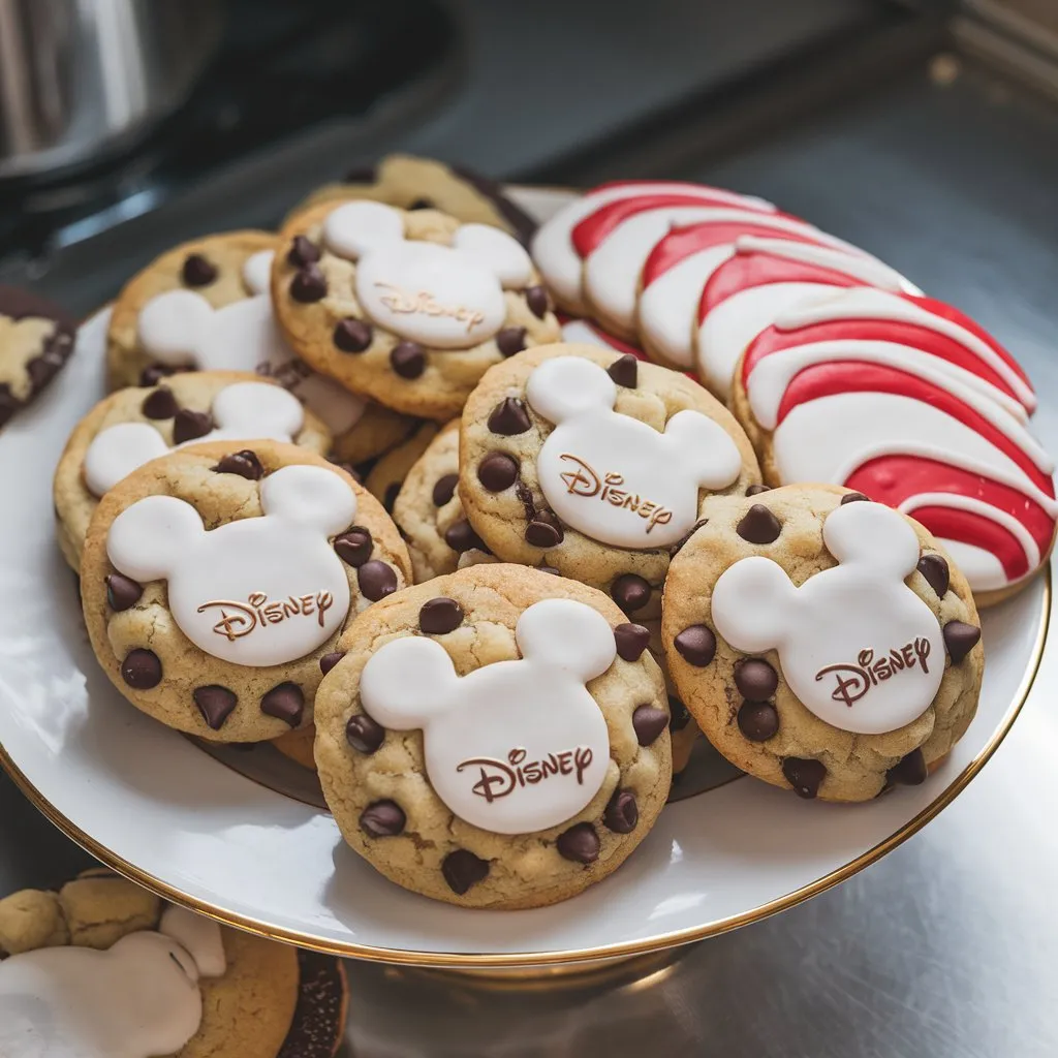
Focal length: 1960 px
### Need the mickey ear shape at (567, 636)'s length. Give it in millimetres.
It's 21 millimetres long.

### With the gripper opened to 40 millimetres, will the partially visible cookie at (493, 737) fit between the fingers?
no

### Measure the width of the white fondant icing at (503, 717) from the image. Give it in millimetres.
Roughly 49 millimetres.

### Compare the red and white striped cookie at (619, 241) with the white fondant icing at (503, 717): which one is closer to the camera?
Should be the white fondant icing.

